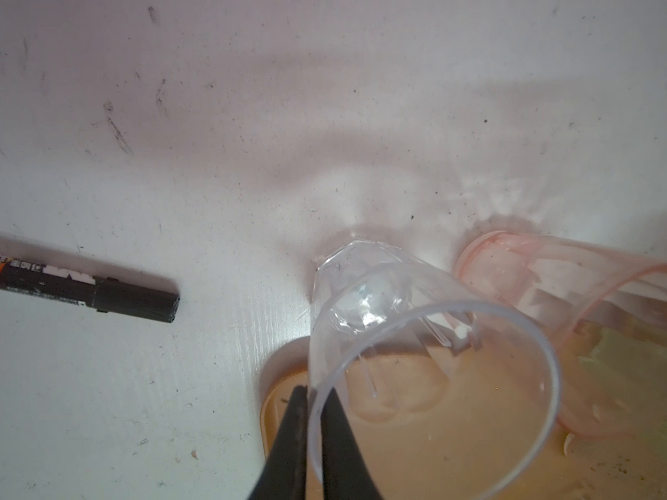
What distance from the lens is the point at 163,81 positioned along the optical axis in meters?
0.124

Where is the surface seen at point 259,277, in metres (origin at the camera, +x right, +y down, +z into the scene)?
(-0.044, 0.015, 0.160)

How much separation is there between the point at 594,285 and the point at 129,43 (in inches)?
8.21

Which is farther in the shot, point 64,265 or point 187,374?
point 187,374

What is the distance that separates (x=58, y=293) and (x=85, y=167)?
6.0cm

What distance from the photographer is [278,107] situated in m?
0.135

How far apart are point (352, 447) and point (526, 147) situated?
171mm

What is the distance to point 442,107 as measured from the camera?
0.150 meters

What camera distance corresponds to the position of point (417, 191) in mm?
161

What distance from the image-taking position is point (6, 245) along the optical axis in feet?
0.431

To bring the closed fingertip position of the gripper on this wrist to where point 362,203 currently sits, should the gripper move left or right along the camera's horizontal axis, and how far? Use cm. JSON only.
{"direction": "right", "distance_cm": 2.3}

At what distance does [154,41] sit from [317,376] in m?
0.150

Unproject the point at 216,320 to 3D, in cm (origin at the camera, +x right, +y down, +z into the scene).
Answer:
(-7.1, 4.0, 16.4)

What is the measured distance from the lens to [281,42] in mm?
128

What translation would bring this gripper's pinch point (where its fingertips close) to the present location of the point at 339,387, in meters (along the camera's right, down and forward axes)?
(0.010, 0.013, 0.043)

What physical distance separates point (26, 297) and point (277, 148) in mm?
156

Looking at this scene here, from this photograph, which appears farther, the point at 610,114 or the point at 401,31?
the point at 610,114

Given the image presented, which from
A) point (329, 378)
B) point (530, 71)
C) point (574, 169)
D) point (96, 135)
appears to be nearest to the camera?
point (329, 378)

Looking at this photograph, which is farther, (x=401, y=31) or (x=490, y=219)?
(x=490, y=219)

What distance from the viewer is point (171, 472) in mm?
193

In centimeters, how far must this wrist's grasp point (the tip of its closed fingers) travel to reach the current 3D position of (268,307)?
8.1

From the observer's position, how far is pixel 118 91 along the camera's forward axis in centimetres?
12.2

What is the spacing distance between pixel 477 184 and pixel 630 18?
4.10 inches

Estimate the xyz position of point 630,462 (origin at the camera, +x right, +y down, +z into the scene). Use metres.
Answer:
(0.203, 0.137, 0.211)

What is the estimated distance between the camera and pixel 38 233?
0.132m

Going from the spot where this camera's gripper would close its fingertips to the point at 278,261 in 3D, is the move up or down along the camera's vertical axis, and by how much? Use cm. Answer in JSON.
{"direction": "up", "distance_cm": 4.4}

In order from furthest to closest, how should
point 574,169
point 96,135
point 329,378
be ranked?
point 574,169
point 96,135
point 329,378
